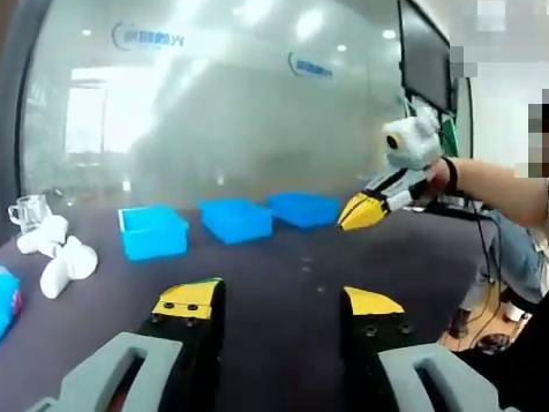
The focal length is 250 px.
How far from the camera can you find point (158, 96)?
610 millimetres

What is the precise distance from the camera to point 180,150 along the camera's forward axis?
69.1 centimetres

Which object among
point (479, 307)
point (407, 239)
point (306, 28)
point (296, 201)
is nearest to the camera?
point (407, 239)

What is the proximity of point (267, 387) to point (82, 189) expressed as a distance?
691 millimetres

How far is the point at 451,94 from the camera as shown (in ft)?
3.083

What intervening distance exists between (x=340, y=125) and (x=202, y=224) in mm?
776

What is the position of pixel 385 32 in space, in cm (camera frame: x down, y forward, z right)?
(-105.4, 111.6, 68.4)

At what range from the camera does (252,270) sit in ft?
1.204

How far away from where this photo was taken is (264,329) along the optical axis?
23.5cm

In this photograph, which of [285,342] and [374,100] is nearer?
[285,342]

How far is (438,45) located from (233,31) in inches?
39.04

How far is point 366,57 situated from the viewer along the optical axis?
1054 millimetres

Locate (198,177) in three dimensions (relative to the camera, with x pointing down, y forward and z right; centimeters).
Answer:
(-8.8, 74.2, -23.8)

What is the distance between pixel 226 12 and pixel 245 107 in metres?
0.365

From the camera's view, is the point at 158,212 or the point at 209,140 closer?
the point at 158,212

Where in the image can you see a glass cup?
(29, 211)

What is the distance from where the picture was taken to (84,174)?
54.0 cm

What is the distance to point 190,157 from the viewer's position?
714 millimetres
